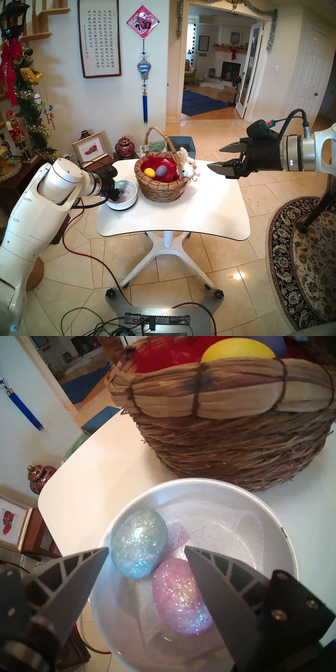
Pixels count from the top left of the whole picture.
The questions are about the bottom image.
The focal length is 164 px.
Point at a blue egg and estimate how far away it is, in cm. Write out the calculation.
Location: (138, 542)
Edges: (118, 570), (161, 517)
Size in pixels = √((161 − 118)² + (570 − 517)²) = 68 px
True size ≈ 4.9 cm
Distance from the camera = focal length × true size ÷ size in pixels = 164 × 4.9 ÷ 68 = 11.8 cm
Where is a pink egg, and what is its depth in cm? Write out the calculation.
Location: (177, 596)
Edges: (162, 562), (193, 635)
Size in pixels = √((193 − 162)² + (635 − 562)²) = 79 px
True size ≈ 4.7 cm
Distance from the camera = focal length × true size ÷ size in pixels = 164 × 4.7 ÷ 79 = 9.8 cm
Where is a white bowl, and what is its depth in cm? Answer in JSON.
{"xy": [276, 546], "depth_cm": 9.7}
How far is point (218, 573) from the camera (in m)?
0.076
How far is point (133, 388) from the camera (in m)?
0.096
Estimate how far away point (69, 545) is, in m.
0.205
